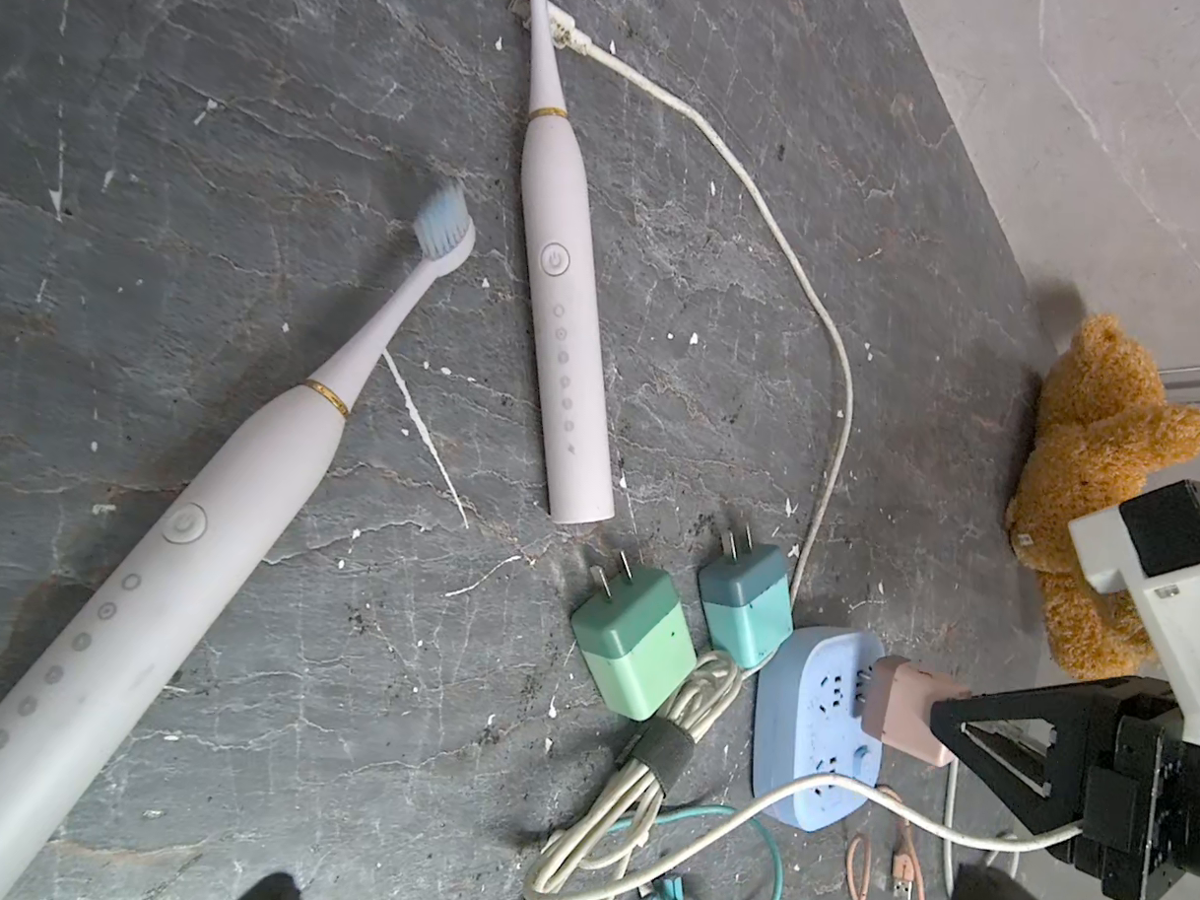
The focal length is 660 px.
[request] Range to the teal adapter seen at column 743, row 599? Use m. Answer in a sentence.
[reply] From the lens, the teal adapter seen at column 743, row 599 is about 0.306 m away.
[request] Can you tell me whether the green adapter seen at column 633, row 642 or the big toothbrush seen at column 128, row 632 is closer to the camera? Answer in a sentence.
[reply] The nearer to the camera, of the green adapter seen at column 633, row 642 and the big toothbrush seen at column 128, row 632, is the big toothbrush.
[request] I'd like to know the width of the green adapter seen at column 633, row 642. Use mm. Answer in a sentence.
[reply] The real width of the green adapter seen at column 633, row 642 is roughly 45 mm.
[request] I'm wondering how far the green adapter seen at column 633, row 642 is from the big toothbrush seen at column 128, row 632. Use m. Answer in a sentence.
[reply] Measured in 3D, the distance from the big toothbrush seen at column 128, row 632 to the green adapter seen at column 633, row 642 is 0.158 m.
